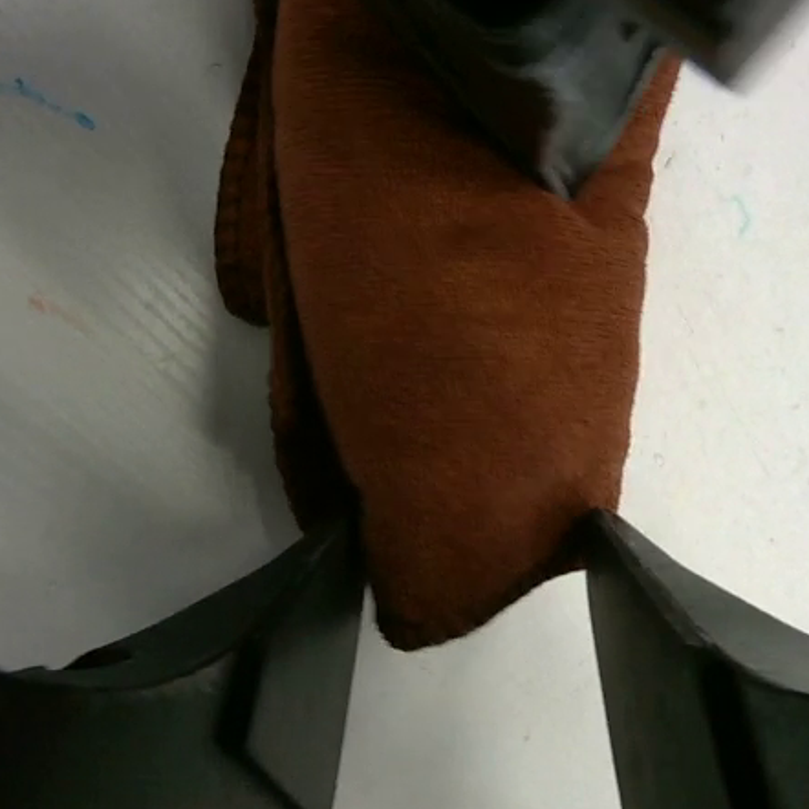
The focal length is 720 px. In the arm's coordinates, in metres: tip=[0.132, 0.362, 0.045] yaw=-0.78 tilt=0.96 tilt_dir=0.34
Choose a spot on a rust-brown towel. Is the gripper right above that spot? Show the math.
Rust-brown towel: pixel (453, 308)
Spot straight below the gripper: (474, 526)
Offset right in the picture ≈ -0.017 m
Offset up in the picture ≈ 0.041 m
Picture right, in the arm's axes = (cos(yaw), sin(yaw)) = (cos(-0.78), sin(-0.78)) = (0.711, -0.703)
Picture up, in the arm's axes = (-sin(yaw), cos(yaw)) = (0.703, 0.711)
Move = offset right × picture right + offset up × picture up = -0.017 × (0.711, -0.703) + 0.041 × (0.703, 0.711) = (0.017, 0.041) m
Goal = tip + move = (0.132, 0.362) + (0.017, 0.041) = (0.149, 0.403) m
Distance to move = √(0.017² + 0.041²) = 0.044 m
Lined up (within 0.02 m)? 0.044 ≥ 0.02, so no
